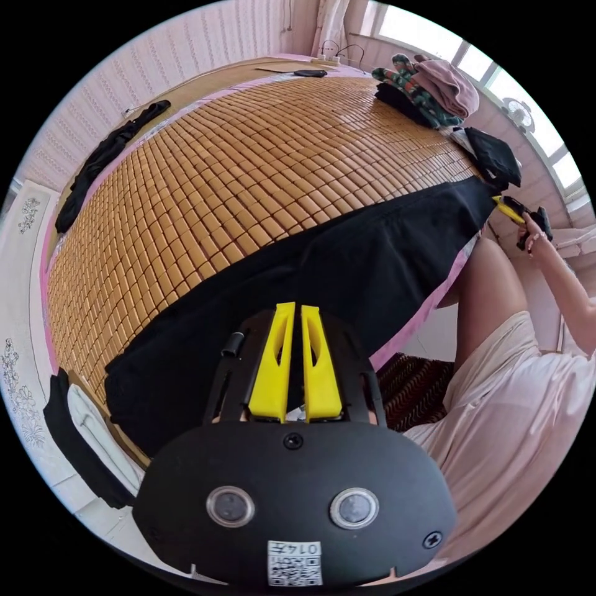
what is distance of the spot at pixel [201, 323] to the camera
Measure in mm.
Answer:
216 millimetres.
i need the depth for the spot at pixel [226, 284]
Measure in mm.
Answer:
226 millimetres.
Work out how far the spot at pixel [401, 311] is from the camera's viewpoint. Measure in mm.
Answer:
241 millimetres.
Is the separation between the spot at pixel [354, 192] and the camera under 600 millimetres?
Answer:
Yes.
